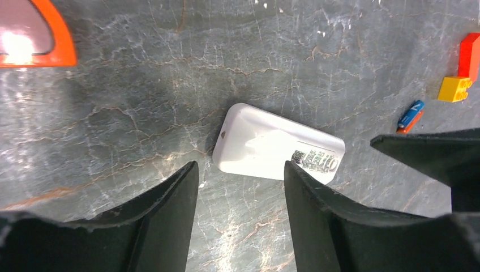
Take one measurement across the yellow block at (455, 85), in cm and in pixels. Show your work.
Physical span ~ 3.4 cm
Edge pixels: (453, 102), (457, 76)
Span in pixels = sqrt((457 - 453)**2 + (102 - 76)**2) = 26 px
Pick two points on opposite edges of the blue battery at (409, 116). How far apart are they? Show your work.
Physical span ~ 4.6 cm
Edge pixels: (399, 128), (422, 101)
Span in pixels = sqrt((422 - 399)**2 + (128 - 101)**2) = 35 px
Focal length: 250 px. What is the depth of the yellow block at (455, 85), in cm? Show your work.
Depth = focal length * physical span / span in pixels = 250 * 3.4 / 26 = 32.7 cm
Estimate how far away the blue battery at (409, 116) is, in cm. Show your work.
Depth = focal length * physical span / span in pixels = 250 * 4.6 / 35 = 32.9 cm
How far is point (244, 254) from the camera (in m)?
0.233
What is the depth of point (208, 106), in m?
0.163
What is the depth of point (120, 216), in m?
0.072
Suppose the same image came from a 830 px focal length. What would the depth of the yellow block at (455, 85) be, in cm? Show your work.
Depth = focal length * physical span / span in pixels = 830 * 3.4 / 26 = 108.5 cm
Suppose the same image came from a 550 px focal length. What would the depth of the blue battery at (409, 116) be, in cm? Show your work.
Depth = focal length * physical span / span in pixels = 550 * 4.6 / 35 = 72.3 cm
